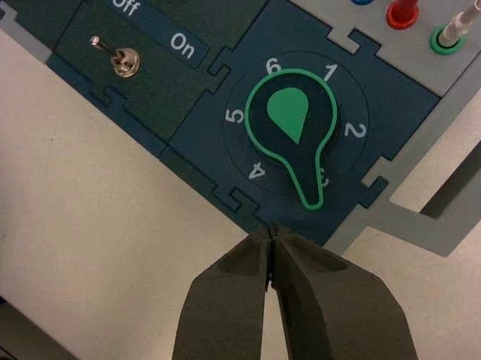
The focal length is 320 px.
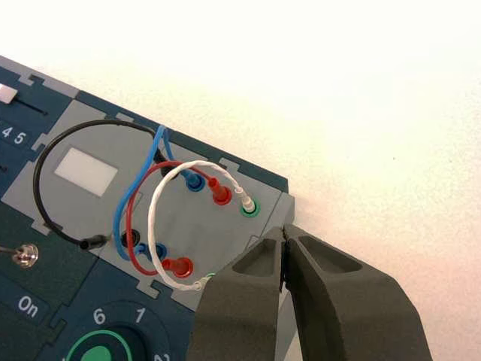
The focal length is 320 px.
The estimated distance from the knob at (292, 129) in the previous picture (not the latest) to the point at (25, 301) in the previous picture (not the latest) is 32.8 centimeters.
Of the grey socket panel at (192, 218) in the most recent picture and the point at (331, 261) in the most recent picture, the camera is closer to the point at (331, 261) in the most recent picture.
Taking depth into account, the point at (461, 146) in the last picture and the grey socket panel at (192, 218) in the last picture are 26.5 centimeters apart.
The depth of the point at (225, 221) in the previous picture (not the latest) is 26.4 centimeters.
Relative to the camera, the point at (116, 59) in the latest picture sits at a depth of 35.7 centimeters.
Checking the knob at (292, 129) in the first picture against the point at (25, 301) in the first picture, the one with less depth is the knob at (292, 129) in the first picture.
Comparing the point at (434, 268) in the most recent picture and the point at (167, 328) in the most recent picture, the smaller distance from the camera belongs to the point at (167, 328) in the most recent picture.
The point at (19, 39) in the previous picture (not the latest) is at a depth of 20.4 centimeters.
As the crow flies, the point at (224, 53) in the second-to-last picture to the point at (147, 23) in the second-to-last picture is 5.1 centimeters.
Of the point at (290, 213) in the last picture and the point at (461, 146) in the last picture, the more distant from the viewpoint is the point at (461, 146) in the last picture.
